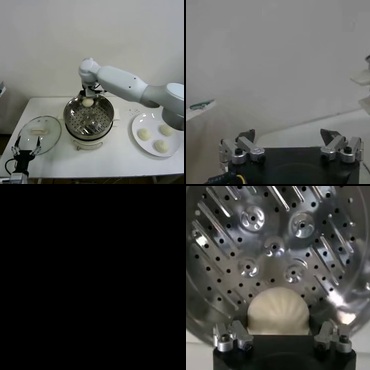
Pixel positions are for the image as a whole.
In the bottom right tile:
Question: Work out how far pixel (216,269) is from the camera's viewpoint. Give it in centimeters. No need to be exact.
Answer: Roughly 28 centimeters

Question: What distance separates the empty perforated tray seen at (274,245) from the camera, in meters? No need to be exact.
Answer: Roughly 0.27 meters

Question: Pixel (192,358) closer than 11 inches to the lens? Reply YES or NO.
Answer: NO

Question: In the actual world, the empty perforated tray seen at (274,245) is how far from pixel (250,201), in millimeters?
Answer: Roughly 72 millimeters

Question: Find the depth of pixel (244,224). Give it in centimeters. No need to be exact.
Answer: Roughly 26 centimeters

